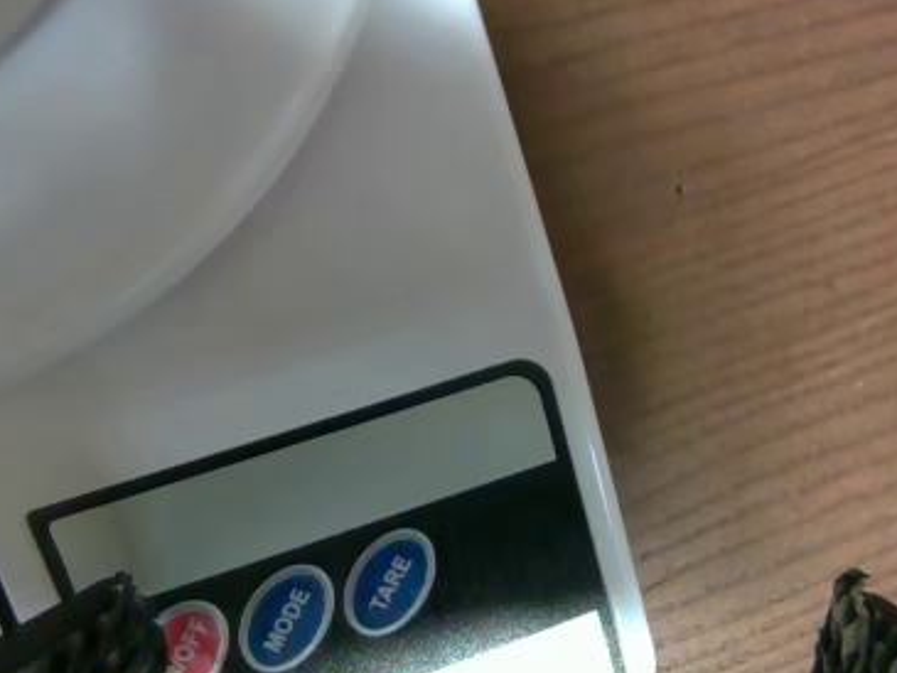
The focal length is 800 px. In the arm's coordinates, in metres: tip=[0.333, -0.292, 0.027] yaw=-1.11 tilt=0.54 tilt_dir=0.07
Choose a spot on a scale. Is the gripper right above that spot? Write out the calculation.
Scale: pixel (443, 283)
Where the gripper would land: (463, 605)
Gap right in the picture ~ -0.004 m
Gap up in the picture ~ 0.043 m
Picture right, in the arm's axes = (cos(yaw), sin(yaw)) = (cos(-1.11), sin(-1.11)) = (0.445, -0.896)
Picture up, in the arm's axes = (-sin(yaw), cos(yaw)) = (0.896, 0.445)
Move = gap right * picture right + gap up * picture up = -0.004 * (0.445, -0.896) + 0.043 * (0.896, 0.445) = (0.037, 0.023) m
Target = tip + move = (0.333, -0.292) + (0.037, 0.023) = (0.370, -0.269) m
Distance to move = sqrt(0.037**2 + 0.023**2) = 0.044 m
Lined up (within 0.02 m)? 0.044 >= 0.02, so no
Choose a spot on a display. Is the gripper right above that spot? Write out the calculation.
Display: pixel (305, 477)
Where the gripper would land: (463, 605)
Gap right in the picture ~ -0.022 m
Gap up in the picture ~ 0.017 m
Picture right, in the arm's axes = (cos(yaw), sin(yaw)) = (cos(-1.11), sin(-1.11)) = (0.445, -0.896)
Picture up, in the arm's axes = (-sin(yaw), cos(yaw)) = (0.896, 0.445)
Move = gap right * picture right + gap up * picture up = -0.022 * (0.445, -0.896) + 0.017 * (0.896, 0.445) = (0.005, 0.027) m
Target = tip + move = (0.333, -0.292) + (0.005, 0.027) = (0.338, -0.265) m
Distance to move = sqrt(0.005**2 + 0.027**2) = 0.027 m
Lined up (within 0.02 m)? 0.027 >= 0.02, so no
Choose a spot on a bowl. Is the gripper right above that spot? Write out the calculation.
Bowl: pixel (1, 111)
Where the gripper would land: (463, 605)
Gap right in the picture ~ -0.052 m
Gap up in the picture ~ 0.057 m
Picture right, in the arm's axes = (cos(yaw), sin(yaw)) = (cos(-1.11), sin(-1.11)) = (0.445, -0.896)
Picture up, in the arm's axes = (-sin(yaw), cos(yaw)) = (0.896, 0.445)
Move = gap right * picture right + gap up * picture up = -0.052 * (0.445, -0.896) + 0.057 * (0.896, 0.445) = (0.028, 0.072) m
Target = tip + move = (0.333, -0.292) + (0.028, 0.072) = (0.361, -0.220) m
Distance to move = sqrt(0.028**2 + 0.072**2) = 0.077 m
Lined up (within 0.02 m)? 0.077 >= 0.02, so no
